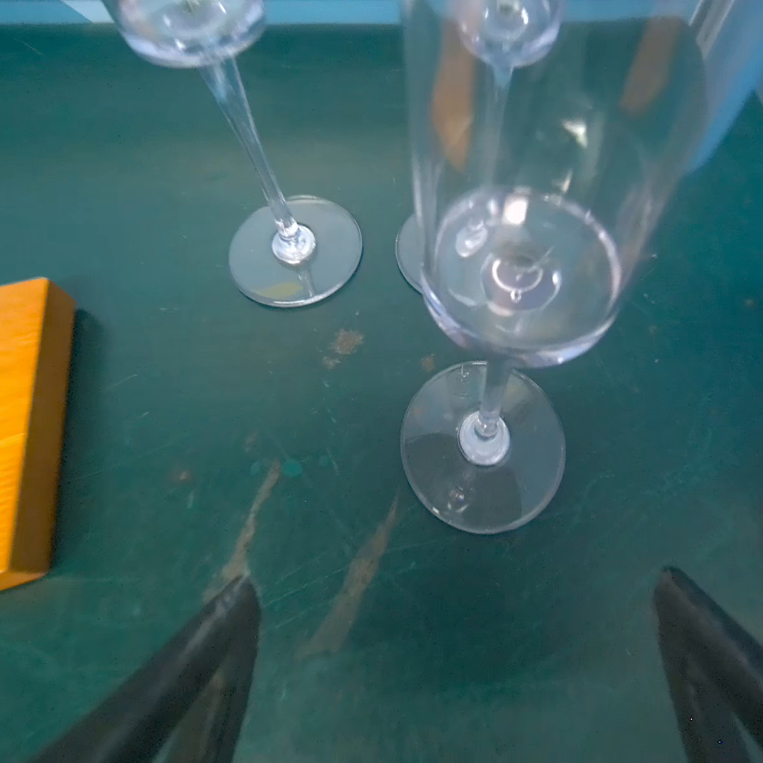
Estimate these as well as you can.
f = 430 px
Q1. What's the horizontal offset of the stem at pixel (x=221, y=75) from the tool tip in this view (millimetres)?
A1. 79 mm left

Q2. Would moving the gripper 200 mm in its pointing direction leave it still before the stem at pixel (x=221, y=75)? Return a boolean.
A2. false

